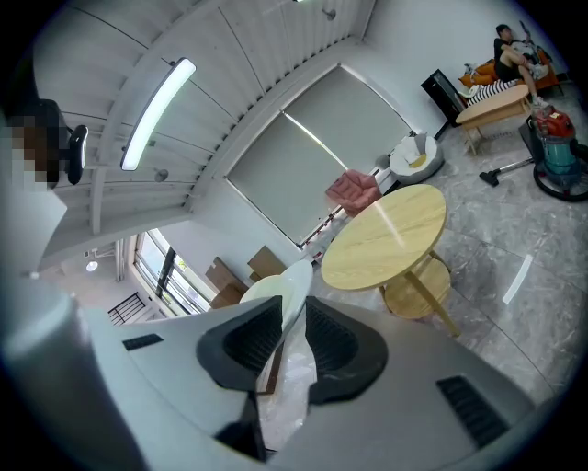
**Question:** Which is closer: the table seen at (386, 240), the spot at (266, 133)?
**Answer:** table seen at (386, 240)

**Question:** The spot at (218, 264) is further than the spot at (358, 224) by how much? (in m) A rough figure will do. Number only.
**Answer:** 1.9

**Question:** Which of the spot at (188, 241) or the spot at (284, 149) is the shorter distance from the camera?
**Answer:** spot at (284, 149)

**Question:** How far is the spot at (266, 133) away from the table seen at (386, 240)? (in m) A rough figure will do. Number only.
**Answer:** 2.7

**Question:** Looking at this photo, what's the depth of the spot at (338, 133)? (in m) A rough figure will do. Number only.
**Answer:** 2.1

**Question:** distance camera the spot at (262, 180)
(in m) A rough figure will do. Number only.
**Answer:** 2.5

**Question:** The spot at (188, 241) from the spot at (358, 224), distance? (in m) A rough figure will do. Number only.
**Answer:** 3.5

